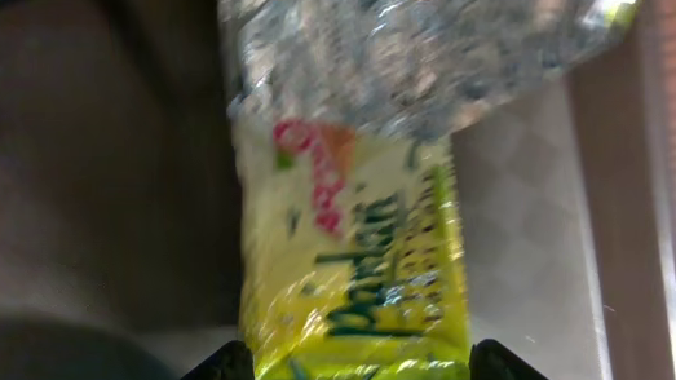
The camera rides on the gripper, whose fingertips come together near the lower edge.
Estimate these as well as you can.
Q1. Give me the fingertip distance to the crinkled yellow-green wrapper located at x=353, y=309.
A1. 1.2 cm

